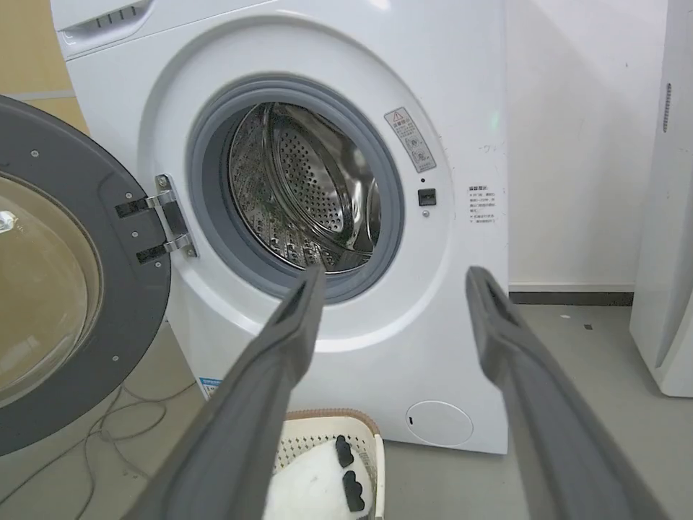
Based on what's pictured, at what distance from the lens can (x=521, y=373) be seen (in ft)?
0.239

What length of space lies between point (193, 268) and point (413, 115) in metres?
0.458

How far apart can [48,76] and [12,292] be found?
2.760 feet

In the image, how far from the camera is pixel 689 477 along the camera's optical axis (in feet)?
1.588

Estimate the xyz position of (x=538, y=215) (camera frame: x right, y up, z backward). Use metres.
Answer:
(0.489, 0.115, -0.855)

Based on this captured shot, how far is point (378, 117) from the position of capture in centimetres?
42.5

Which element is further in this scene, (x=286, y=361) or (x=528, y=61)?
(x=528, y=61)

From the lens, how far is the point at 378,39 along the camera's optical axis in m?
0.373

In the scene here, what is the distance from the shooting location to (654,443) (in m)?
0.546

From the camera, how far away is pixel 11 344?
0.464 meters

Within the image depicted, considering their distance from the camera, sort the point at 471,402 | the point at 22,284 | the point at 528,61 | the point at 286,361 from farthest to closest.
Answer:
the point at 528,61, the point at 471,402, the point at 22,284, the point at 286,361

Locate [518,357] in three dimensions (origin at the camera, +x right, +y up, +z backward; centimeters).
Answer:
(3.8, -2.2, -7.6)

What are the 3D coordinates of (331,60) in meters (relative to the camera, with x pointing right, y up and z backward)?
(-0.017, 0.234, -0.415)

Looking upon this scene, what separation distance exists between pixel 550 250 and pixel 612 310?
0.241 meters

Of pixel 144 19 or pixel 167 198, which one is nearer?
pixel 144 19

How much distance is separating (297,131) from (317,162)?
84 millimetres

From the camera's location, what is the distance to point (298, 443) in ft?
2.012

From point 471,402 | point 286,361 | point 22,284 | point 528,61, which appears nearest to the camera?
point 286,361

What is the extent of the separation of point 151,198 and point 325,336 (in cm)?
34.3

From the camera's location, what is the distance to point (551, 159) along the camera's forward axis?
78.7 cm

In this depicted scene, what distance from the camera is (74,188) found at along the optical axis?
1.645 feet

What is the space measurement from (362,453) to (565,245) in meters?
0.712
